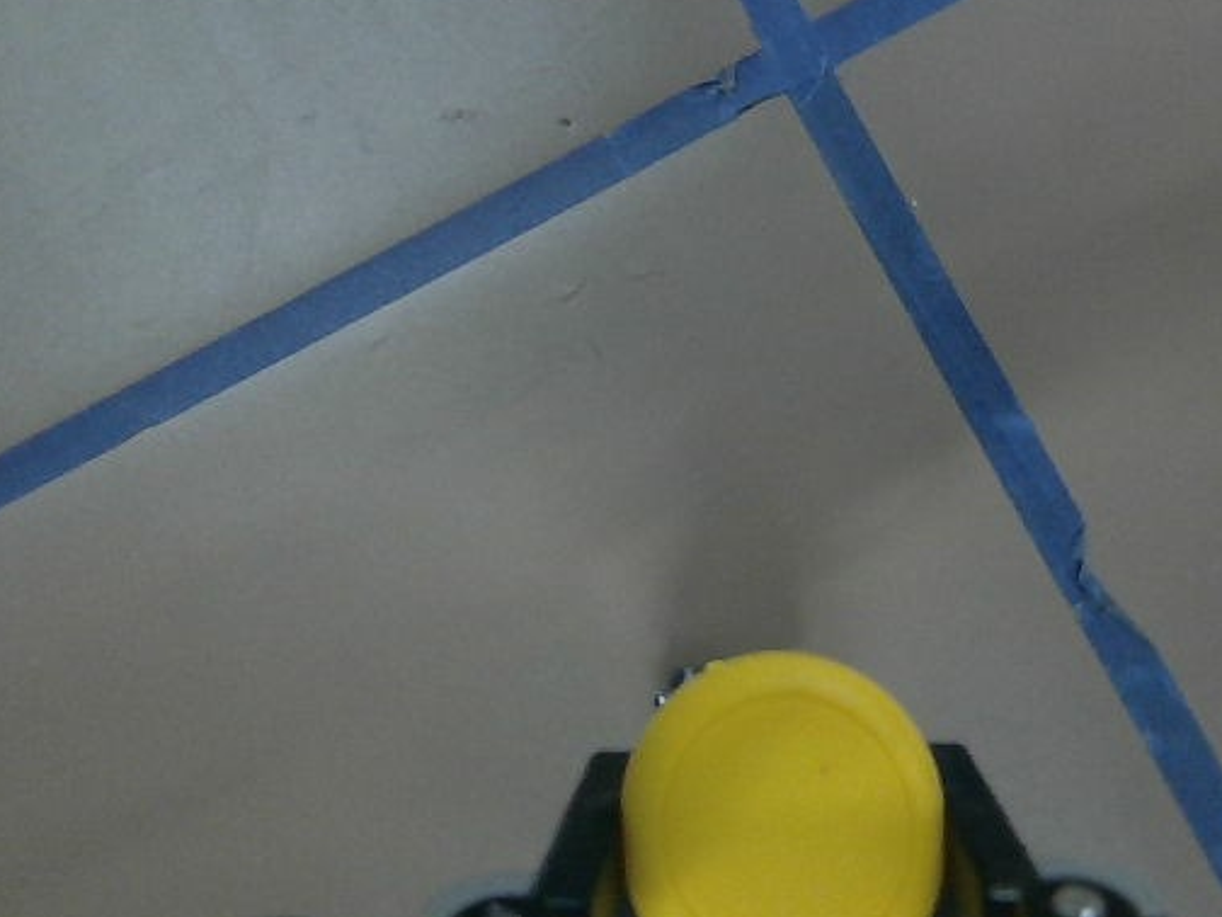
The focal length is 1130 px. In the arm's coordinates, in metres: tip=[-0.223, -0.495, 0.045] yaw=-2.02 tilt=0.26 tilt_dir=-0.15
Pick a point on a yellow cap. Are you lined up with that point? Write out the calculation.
Yellow cap: pixel (784, 787)
Where the gripper would land: (771, 816)
Gap right in the picture ~ 0.003 m
Gap up in the picture ~ 0.008 m
Picture right, in the arm's axes = (cos(yaw), sin(yaw)) = (cos(-2.02), sin(-2.02)) = (-0.434, -0.901)
Picture up, in the arm's axes = (-sin(yaw), cos(yaw)) = (0.901, -0.434)
Move = gap right * picture right + gap up * picture up = 0.003 * (-0.434, -0.901) + 0.008 * (0.901, -0.434) = (0.006, -0.006) m
Goal = tip + move = (-0.223, -0.495) + (0.006, -0.006) = (-0.217, -0.501) m
Distance to move = sqrt(0.006**2 + (-0.006)**2) = 0.008 m
Lined up (within 0.02 m)? 0.008 < 0.02, so yes
